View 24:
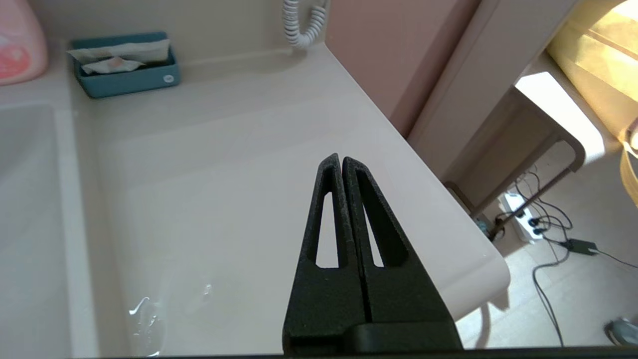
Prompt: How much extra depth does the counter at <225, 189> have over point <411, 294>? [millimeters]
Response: 291mm

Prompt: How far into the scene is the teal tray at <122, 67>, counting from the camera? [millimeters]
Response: 389mm

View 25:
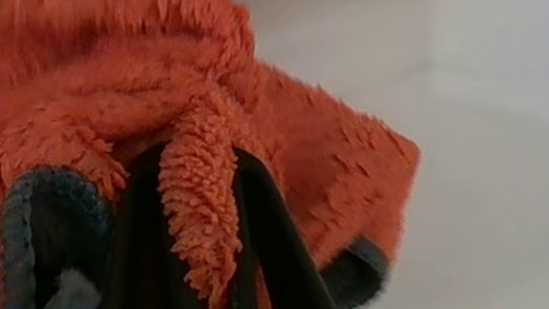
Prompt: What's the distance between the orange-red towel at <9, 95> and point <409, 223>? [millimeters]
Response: 97mm

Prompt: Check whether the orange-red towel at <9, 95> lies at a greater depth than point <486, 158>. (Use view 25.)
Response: No

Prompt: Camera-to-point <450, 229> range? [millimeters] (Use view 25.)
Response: 170mm

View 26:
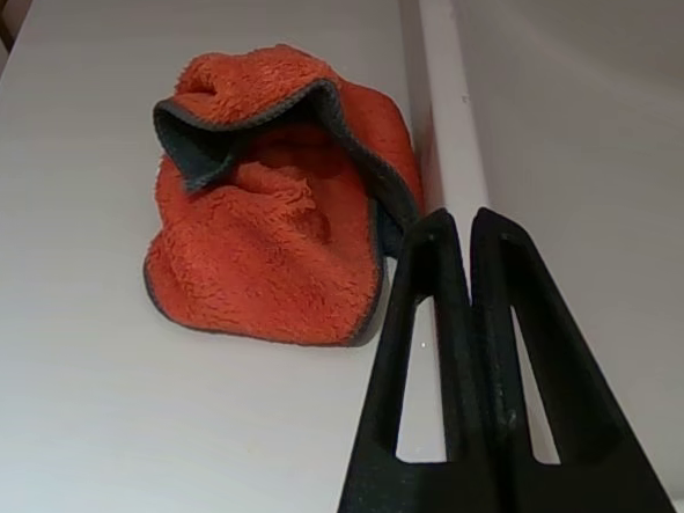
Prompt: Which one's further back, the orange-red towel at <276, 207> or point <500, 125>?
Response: Point <500, 125>

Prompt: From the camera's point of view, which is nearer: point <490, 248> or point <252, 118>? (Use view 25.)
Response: Point <252, 118>

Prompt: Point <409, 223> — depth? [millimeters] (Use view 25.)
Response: 169mm

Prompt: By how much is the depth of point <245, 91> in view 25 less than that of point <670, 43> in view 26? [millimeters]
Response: 297mm

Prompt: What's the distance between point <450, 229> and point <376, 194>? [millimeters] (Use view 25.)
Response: 49mm

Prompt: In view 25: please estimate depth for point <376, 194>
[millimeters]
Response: 128mm

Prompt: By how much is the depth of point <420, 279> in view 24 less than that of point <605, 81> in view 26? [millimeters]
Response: 359mm

